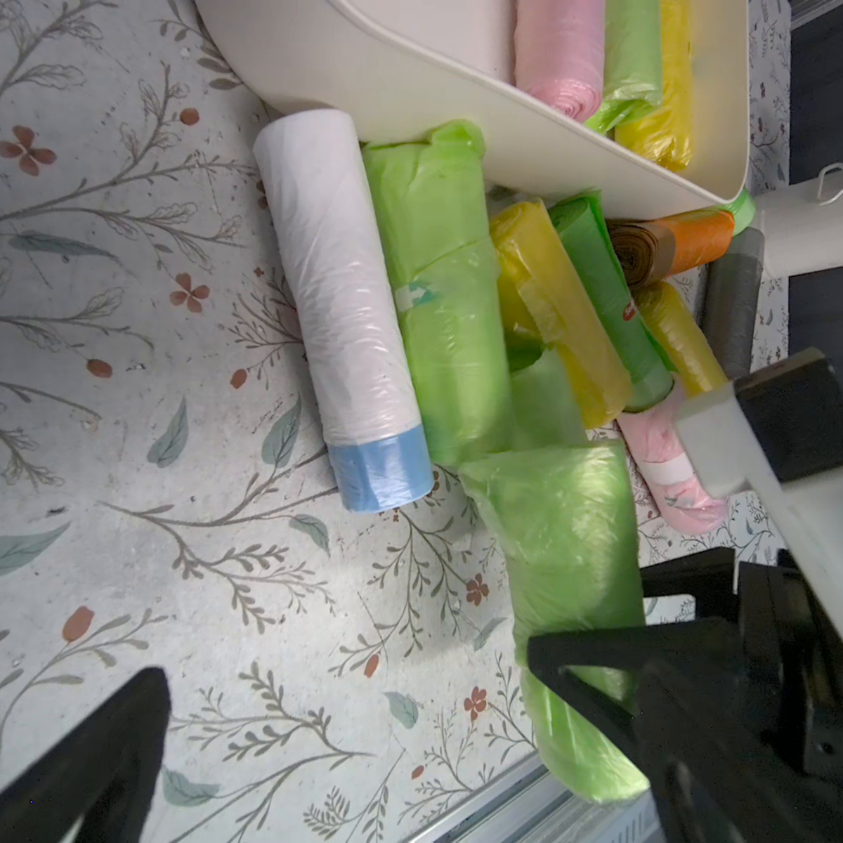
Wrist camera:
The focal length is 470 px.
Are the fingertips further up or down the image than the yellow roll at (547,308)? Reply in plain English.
The fingertips are further down in the image.
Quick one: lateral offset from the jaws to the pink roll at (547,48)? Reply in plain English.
I'd say 8.4 cm right.
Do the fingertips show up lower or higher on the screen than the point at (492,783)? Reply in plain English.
The fingertips are higher in the frame.
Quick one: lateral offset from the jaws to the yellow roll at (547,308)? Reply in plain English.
I'd say 7.9 cm right.
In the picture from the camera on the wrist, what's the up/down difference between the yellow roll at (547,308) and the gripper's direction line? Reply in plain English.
I'd say 2.5 cm up.
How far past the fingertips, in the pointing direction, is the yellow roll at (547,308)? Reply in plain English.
Estimated 18.5 cm.
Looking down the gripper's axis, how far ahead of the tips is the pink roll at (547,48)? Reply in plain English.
Close to 26.3 cm.
